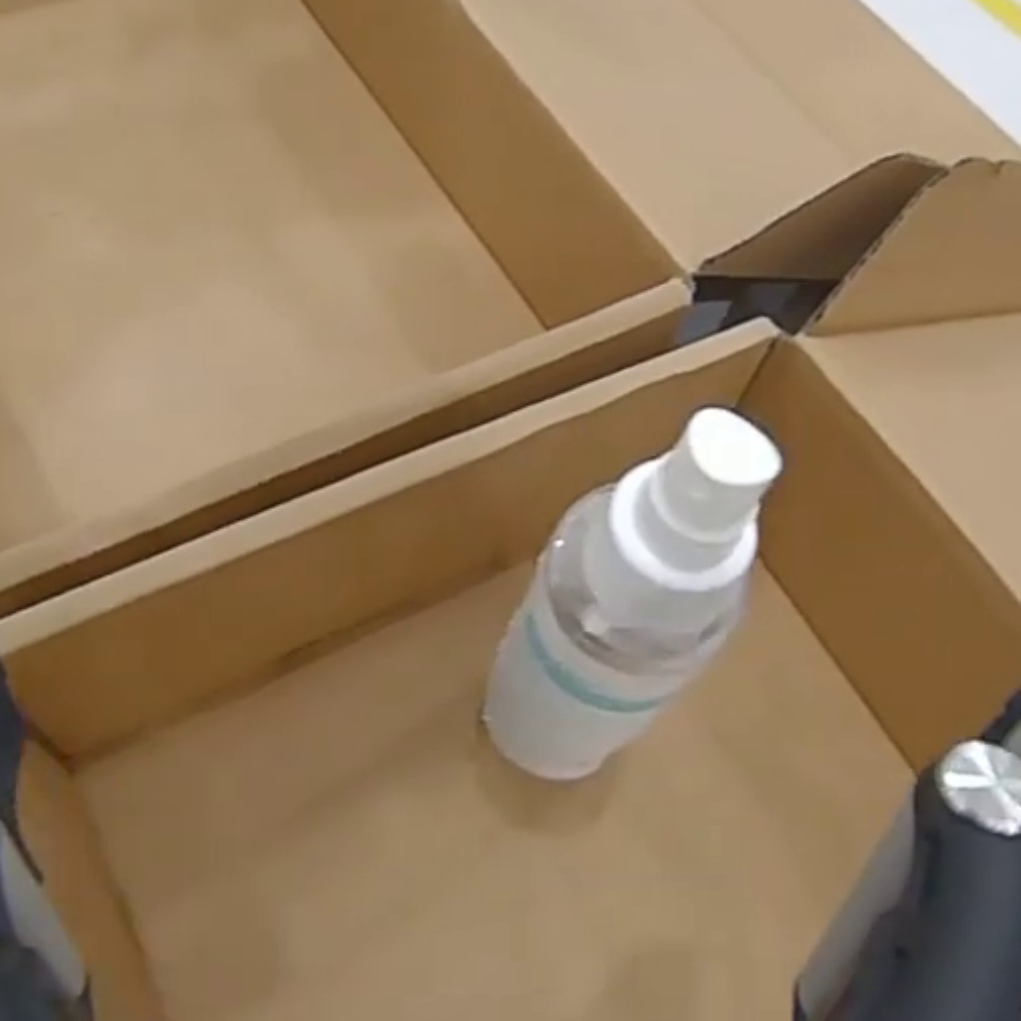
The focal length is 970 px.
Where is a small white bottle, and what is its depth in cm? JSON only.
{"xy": [636, 598], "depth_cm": 16.9}
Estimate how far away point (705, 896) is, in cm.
24.8
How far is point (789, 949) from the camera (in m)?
0.245
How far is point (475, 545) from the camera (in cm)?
26.7
